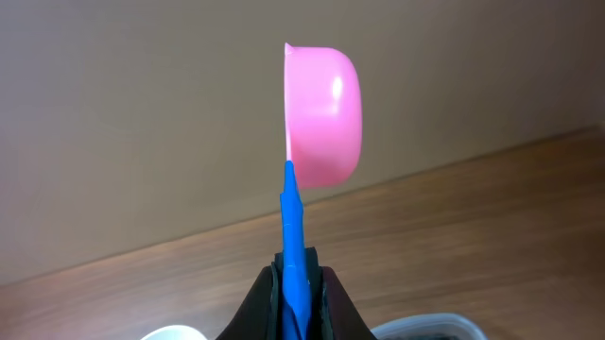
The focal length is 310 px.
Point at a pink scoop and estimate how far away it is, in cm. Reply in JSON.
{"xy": [322, 95], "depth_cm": 13.0}
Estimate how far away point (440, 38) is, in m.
0.446
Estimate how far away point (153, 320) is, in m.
0.569
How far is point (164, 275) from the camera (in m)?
0.635
